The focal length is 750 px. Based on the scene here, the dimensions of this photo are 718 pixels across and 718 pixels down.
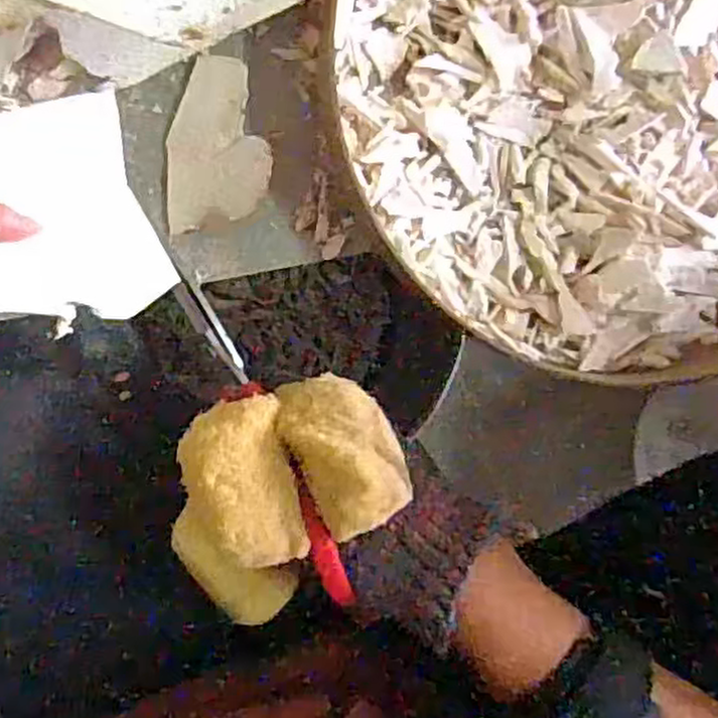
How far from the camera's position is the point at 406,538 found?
30.3 centimetres

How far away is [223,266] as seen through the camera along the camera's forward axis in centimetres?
37.0

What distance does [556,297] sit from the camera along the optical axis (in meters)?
0.382

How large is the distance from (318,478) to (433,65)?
0.206 meters

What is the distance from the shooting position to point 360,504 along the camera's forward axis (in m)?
0.272

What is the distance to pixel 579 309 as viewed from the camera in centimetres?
38.0

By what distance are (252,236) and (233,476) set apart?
14.6cm

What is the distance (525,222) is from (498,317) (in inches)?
1.97

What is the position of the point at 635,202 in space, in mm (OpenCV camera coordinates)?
(135, -79, 373)

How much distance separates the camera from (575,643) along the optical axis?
29.8 cm

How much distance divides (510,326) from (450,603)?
0.465ft

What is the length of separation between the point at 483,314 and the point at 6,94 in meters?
0.260

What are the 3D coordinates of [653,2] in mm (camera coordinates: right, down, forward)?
(142, -174, 356)

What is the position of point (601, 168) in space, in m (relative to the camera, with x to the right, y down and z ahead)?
(0.119, -0.096, 0.372)

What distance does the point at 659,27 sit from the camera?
0.358 m

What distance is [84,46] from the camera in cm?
33.2

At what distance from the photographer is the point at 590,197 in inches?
14.82

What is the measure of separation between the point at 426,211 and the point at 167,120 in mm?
137
